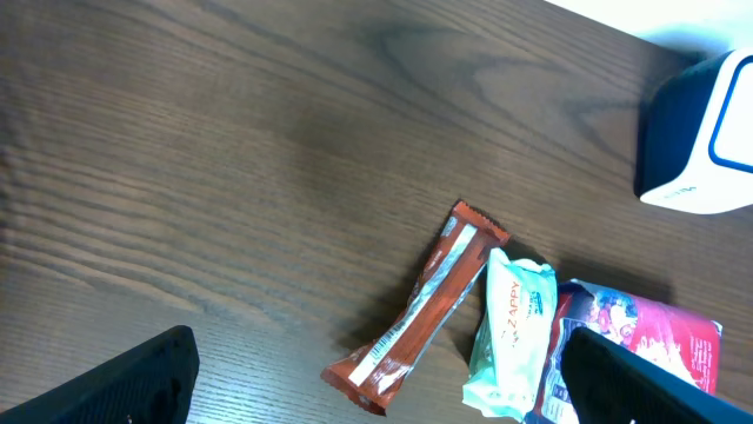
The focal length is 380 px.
Counting the orange snack bar @ [367, 376] and the packet @ [508, 357], how many lie further right in the image than the packet @ [508, 357]: one or none?
None
After spinning the image half a turn, is the packet @ [508, 357] on the left-hand side?
Yes
